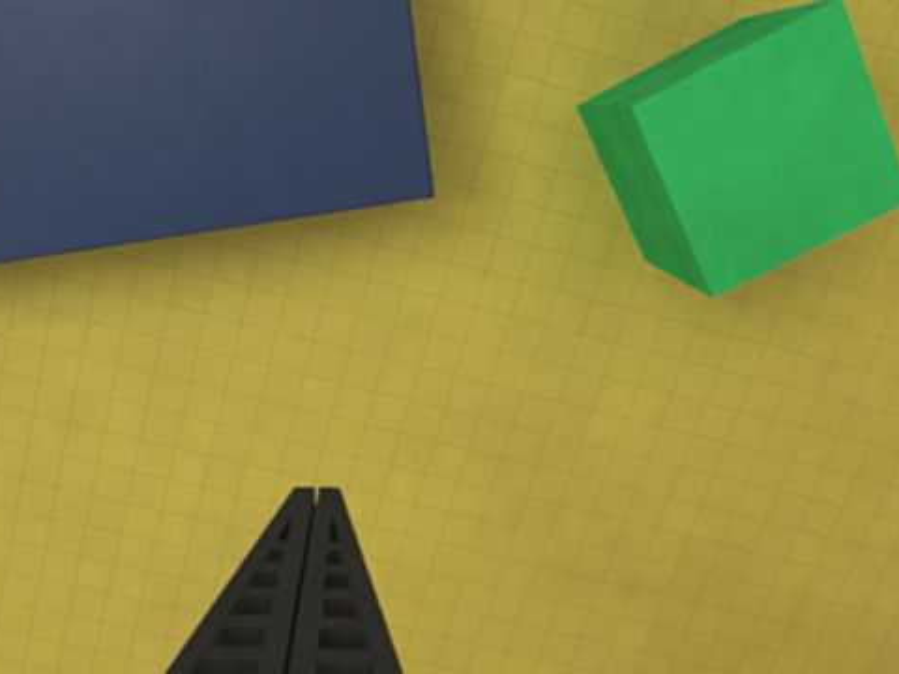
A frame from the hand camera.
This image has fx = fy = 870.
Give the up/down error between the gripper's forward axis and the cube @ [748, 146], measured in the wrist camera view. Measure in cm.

6.9 up

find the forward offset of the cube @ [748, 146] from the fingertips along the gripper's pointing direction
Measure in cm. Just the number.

6.3

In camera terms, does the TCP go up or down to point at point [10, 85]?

up

